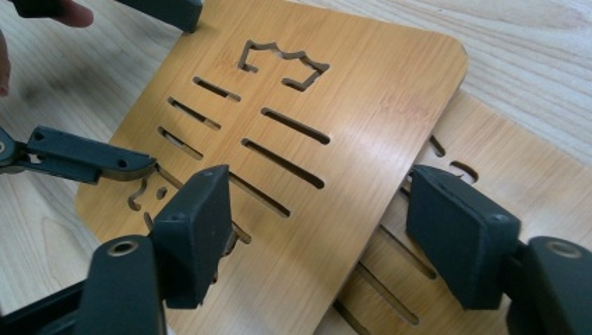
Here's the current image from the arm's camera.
### Is pixel (x=279, y=87) in excess of 30 centimetres from the lens? Yes or no?
No

### Say which is nearer to the lens: pixel (x=409, y=260) or pixel (x=88, y=136).
Measured from the camera, the closer of pixel (x=409, y=260) and pixel (x=88, y=136) is pixel (x=409, y=260).

### How far is it from pixel (x=429, y=115) over to pixel (x=408, y=14)?
Taking depth into account, pixel (x=429, y=115) and pixel (x=408, y=14) are 6.9 centimetres apart.

### Camera-wise, pixel (x=542, y=48) or pixel (x=108, y=217), which is closer?
Of pixel (x=108, y=217) and pixel (x=542, y=48), the one nearer the lens is pixel (x=542, y=48).

### Please report the distance between the lens and pixel (x=408, y=14).
The distance from the camera to pixel (x=408, y=14) is 13.3 centimetres.

